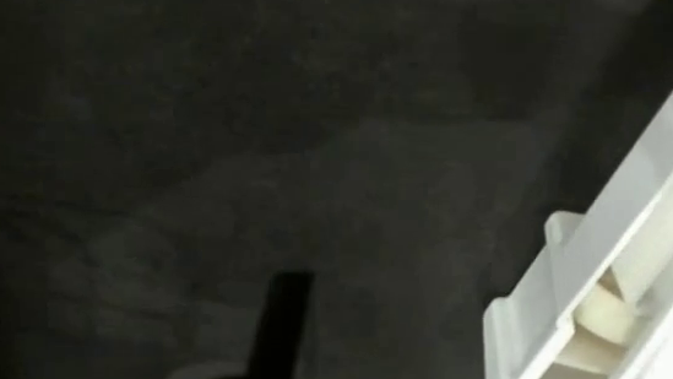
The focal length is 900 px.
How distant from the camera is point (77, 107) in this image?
0.243 meters

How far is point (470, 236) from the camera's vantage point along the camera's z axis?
268mm

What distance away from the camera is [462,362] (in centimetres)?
30.4

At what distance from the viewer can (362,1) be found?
222 mm

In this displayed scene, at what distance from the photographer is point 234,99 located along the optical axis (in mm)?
240

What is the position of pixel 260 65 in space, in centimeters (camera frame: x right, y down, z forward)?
(-1.9, -3.2, 23.3)

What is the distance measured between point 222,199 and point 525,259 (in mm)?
93

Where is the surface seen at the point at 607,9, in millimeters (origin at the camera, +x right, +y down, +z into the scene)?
(67, -45, 220)

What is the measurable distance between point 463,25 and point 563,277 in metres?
0.071

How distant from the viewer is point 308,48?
23.0 cm

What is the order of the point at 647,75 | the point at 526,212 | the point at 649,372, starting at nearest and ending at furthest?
the point at 649,372, the point at 647,75, the point at 526,212

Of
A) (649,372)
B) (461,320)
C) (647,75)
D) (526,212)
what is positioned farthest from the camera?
(461,320)

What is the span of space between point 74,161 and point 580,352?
0.484ft

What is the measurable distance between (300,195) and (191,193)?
0.102 feet

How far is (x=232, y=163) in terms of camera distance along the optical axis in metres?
0.253

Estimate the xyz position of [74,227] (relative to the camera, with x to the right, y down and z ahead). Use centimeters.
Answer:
(-7.6, 1.1, 26.9)

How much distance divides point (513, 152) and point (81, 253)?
0.432 feet

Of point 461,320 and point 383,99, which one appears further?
point 461,320

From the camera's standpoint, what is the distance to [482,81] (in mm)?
234

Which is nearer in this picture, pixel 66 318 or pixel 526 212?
pixel 526 212

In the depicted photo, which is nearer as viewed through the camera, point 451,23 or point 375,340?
point 451,23

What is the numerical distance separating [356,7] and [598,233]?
0.082m

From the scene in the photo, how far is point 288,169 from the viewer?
0.835ft
